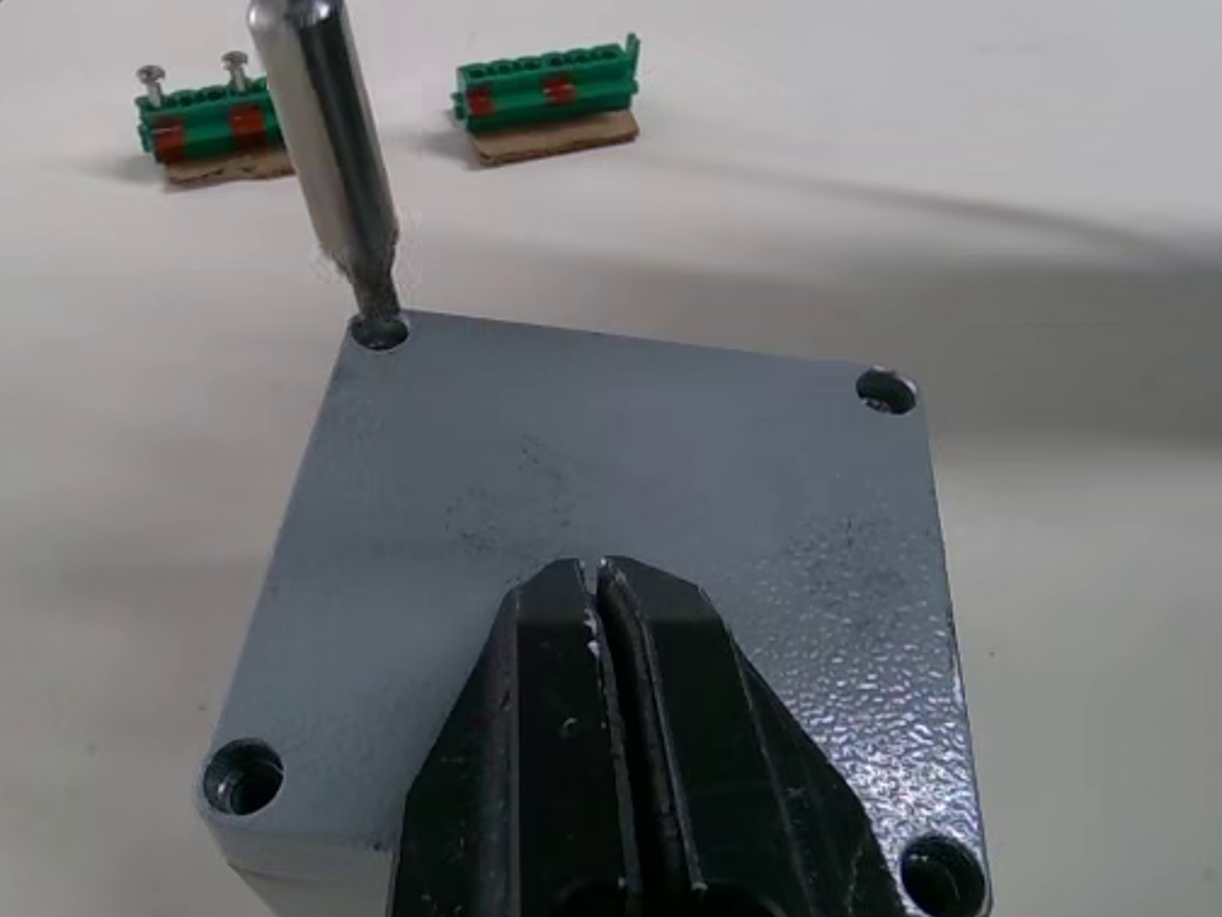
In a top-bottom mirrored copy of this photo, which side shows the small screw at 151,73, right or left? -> left
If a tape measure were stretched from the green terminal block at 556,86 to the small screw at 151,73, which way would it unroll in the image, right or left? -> left
